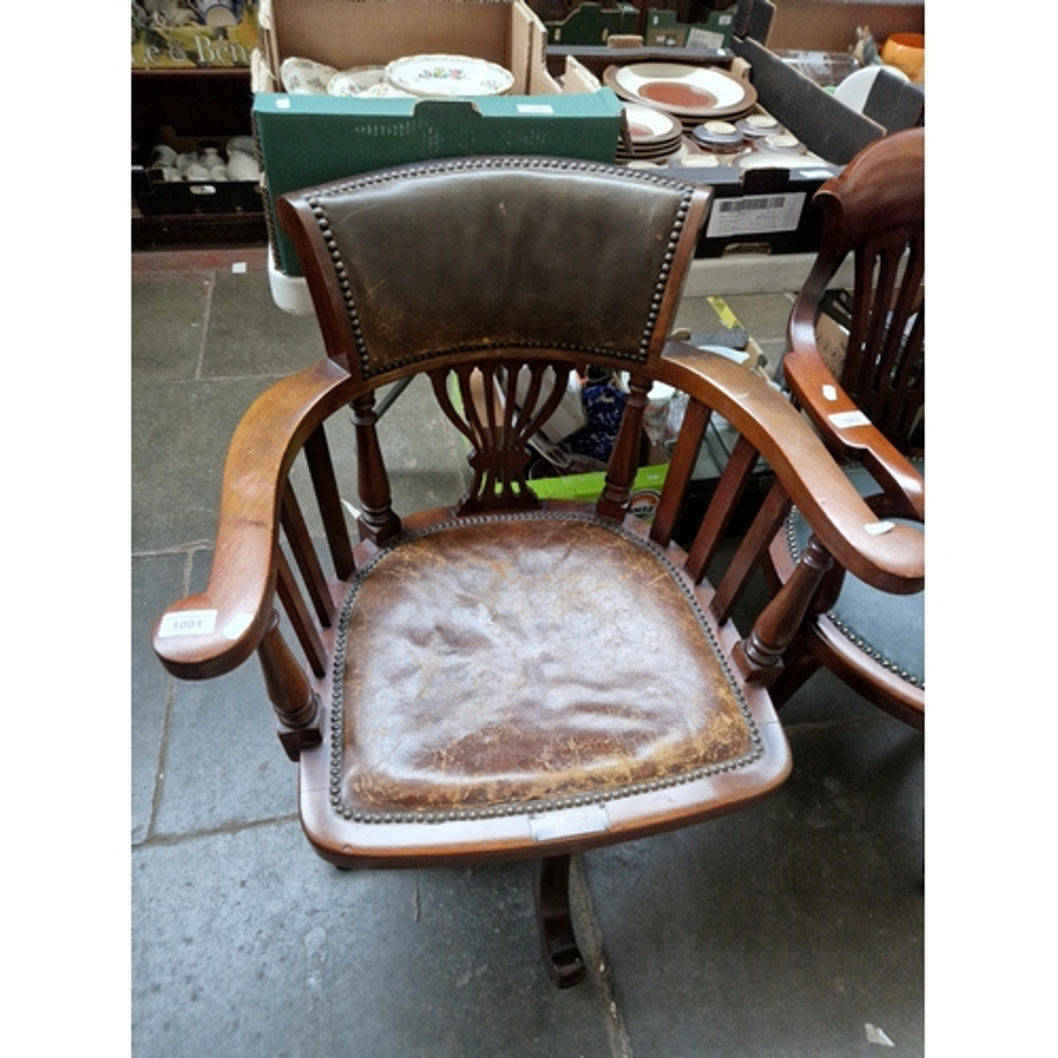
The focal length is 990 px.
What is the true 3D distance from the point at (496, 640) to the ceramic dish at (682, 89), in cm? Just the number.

93.3

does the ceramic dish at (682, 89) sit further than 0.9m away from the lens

yes

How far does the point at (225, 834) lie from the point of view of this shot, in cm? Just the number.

137.6

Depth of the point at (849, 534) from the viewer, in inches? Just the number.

37.6

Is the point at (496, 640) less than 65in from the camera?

yes

